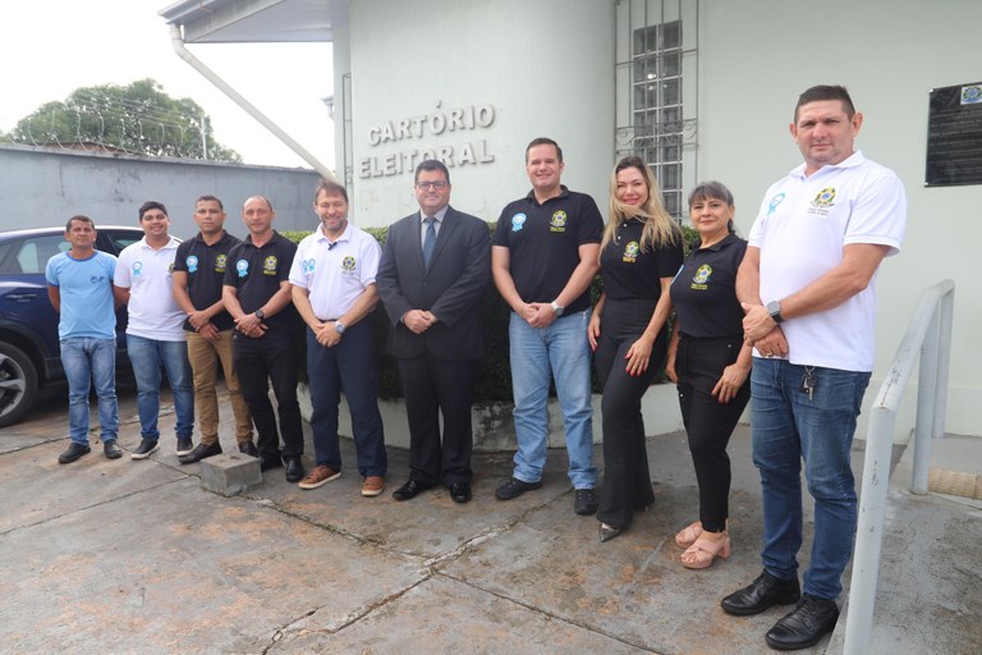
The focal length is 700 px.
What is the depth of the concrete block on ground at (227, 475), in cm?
426.2
